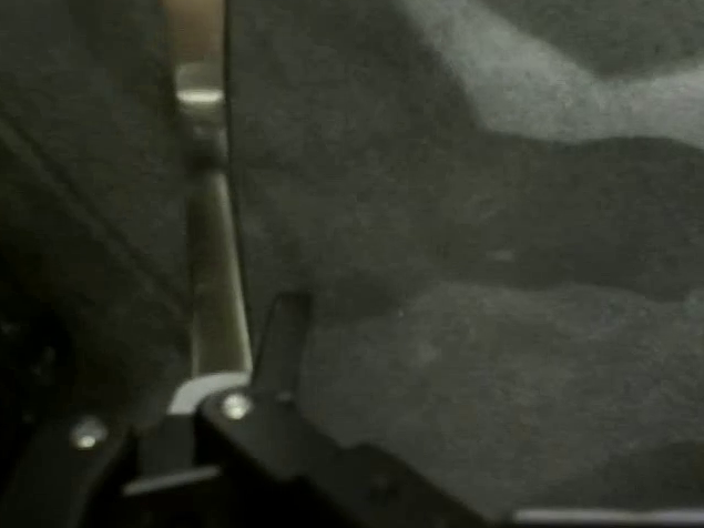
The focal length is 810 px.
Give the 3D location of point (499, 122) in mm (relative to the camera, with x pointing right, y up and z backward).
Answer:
(32, 30, -172)

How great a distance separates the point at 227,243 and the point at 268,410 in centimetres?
7.8

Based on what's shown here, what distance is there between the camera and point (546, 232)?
0.598 ft

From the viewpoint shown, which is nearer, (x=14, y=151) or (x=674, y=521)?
(x=674, y=521)

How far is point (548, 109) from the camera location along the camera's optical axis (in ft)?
0.556

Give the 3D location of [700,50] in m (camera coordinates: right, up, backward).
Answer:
(0.071, 0.044, -0.162)

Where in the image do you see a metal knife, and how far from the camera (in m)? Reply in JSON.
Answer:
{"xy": [200, 4], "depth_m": 0.165}

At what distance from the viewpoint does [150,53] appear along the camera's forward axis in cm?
17.0

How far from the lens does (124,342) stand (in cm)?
20.2

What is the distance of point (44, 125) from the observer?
17.9 cm

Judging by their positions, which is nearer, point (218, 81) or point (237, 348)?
point (218, 81)

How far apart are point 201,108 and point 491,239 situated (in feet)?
0.231

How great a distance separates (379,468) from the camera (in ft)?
0.309

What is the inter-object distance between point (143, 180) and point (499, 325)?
0.292 ft

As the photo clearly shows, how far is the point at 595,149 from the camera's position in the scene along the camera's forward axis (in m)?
0.173

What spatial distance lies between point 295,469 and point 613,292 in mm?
116

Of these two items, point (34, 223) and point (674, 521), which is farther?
point (34, 223)

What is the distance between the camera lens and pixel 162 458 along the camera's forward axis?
113mm
